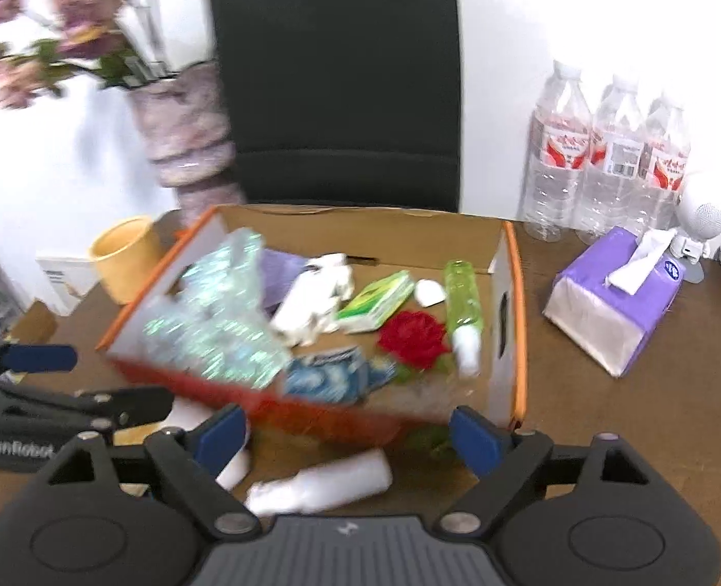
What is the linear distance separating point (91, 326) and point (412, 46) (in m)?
0.469

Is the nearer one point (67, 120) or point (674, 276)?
point (674, 276)

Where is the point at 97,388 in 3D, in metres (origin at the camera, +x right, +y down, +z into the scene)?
(-0.272, 0.094, 0.318)

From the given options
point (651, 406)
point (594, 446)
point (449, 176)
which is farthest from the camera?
point (449, 176)

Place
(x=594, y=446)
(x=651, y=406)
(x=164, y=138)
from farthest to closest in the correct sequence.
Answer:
1. (x=164, y=138)
2. (x=651, y=406)
3. (x=594, y=446)

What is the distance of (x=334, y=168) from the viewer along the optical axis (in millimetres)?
381

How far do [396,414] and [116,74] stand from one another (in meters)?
0.475

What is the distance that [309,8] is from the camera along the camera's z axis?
0.891 feet

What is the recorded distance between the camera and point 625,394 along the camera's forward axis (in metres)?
0.264

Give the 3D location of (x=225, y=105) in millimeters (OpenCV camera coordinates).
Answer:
(-142, -203, 357)

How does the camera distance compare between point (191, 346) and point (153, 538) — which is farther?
point (191, 346)

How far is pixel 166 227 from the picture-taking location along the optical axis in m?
0.550

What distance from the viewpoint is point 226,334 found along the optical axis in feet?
0.918

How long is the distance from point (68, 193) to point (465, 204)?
835 mm

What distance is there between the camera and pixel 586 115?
327 mm

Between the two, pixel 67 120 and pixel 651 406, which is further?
pixel 67 120

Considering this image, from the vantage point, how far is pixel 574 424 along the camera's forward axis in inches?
9.96

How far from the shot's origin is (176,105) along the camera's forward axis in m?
0.369

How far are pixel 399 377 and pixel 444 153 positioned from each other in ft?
0.679

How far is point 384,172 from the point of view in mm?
368

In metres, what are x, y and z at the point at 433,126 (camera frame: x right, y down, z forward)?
(0.067, -0.152, 0.321)

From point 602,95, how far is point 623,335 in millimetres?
280

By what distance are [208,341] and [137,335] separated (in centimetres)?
8.6
